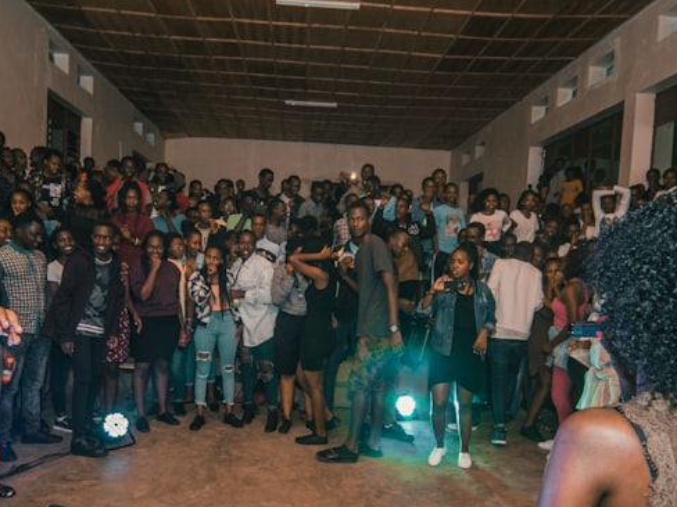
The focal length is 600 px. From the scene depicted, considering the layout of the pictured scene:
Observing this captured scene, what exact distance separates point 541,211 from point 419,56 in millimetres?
3971

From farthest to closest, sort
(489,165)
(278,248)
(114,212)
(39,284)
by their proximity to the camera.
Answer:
(489,165) → (114,212) → (278,248) → (39,284)

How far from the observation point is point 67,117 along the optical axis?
13.1 meters

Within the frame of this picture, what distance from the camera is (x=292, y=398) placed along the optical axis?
18.7 ft

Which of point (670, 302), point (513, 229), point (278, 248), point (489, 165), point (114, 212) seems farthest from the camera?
point (489, 165)

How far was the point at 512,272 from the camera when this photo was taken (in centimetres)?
572

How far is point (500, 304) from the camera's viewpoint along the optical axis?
18.9 feet

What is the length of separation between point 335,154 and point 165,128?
233 inches

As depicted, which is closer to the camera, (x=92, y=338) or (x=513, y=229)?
(x=92, y=338)

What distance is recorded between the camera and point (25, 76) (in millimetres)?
10615

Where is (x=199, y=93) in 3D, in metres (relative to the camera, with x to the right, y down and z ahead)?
(-3.70, -4.15, 15.90)

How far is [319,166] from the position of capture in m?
21.8

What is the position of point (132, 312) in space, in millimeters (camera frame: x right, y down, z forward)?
(-1980, 575, 5606)

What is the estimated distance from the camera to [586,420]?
1184 mm

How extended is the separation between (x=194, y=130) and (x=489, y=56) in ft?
37.4

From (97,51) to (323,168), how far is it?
1008cm

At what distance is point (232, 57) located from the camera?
512 inches

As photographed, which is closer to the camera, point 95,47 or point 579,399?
point 579,399

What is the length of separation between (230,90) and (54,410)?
11245mm

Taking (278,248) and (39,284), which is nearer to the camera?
(39,284)

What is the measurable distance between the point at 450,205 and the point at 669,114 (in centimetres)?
395

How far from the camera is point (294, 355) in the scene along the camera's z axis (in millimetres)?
5605

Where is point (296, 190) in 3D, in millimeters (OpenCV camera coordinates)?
(-814, -1138, 11196)
